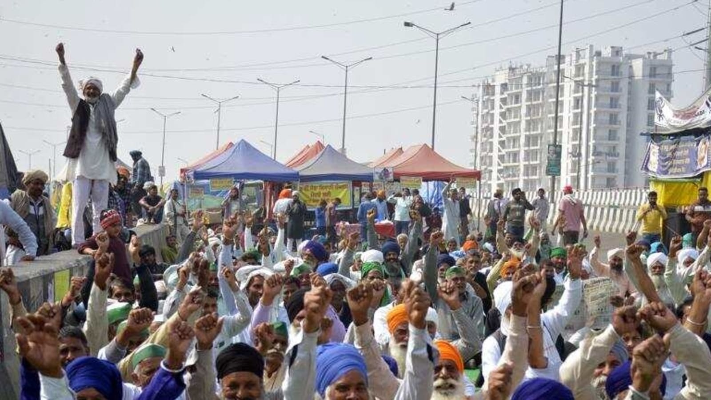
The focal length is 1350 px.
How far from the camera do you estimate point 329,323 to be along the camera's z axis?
6320 mm

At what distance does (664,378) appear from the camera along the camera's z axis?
21.2ft

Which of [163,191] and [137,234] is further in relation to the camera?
[163,191]

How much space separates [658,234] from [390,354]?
1292 centimetres

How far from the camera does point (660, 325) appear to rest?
5.45 m

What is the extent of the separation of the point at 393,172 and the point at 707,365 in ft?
91.7

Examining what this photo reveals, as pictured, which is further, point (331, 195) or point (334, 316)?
point (331, 195)

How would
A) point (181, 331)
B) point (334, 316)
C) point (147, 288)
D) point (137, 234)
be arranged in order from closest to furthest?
point (181, 331), point (334, 316), point (147, 288), point (137, 234)

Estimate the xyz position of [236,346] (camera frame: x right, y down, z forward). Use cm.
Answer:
(-49, 60, 555)

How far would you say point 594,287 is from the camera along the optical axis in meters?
10.1

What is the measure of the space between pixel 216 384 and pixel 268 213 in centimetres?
2697

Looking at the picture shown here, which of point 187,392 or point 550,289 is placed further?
point 550,289

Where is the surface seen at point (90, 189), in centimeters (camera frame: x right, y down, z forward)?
(-238, -9, 1213)

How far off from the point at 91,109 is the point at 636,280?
540 cm

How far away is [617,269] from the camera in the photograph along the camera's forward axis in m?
11.7

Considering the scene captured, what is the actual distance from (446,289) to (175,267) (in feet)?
13.1

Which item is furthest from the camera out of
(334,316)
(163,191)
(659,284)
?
(163,191)

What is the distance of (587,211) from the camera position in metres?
46.0

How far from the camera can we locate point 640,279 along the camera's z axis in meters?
7.15

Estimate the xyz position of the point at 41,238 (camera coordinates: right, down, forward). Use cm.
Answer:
(-271, 33, 1165)

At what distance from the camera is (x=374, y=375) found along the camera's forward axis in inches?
239

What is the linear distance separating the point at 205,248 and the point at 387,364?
697cm

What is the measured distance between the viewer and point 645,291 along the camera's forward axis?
7176mm
